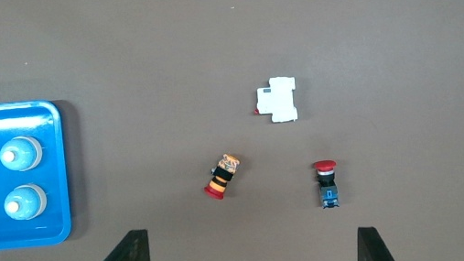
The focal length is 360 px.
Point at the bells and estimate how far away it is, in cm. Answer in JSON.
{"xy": [21, 154], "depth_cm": 62.6}
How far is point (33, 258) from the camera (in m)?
0.671
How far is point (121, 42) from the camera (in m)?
0.658
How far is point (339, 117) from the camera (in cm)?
64.8
